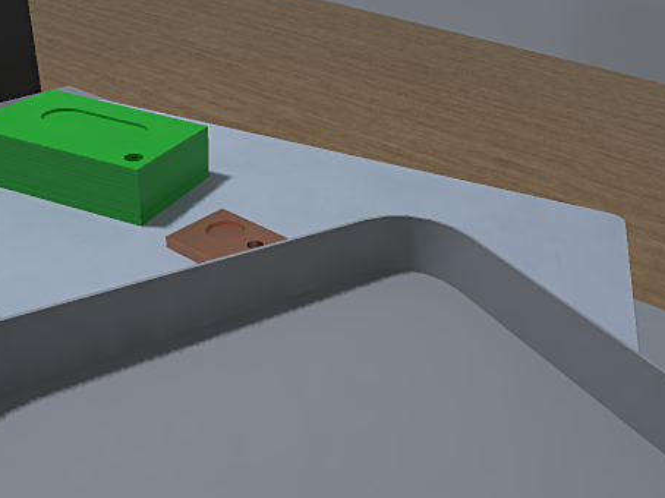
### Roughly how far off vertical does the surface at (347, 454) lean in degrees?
90

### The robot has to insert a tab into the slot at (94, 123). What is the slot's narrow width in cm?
3.9

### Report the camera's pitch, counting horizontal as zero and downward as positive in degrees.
33

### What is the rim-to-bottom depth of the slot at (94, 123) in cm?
0.3

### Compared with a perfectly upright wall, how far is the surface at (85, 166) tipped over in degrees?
0

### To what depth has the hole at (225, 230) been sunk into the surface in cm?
0.3

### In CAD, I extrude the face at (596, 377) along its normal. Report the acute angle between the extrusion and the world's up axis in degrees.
90

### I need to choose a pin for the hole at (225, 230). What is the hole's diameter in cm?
3.2

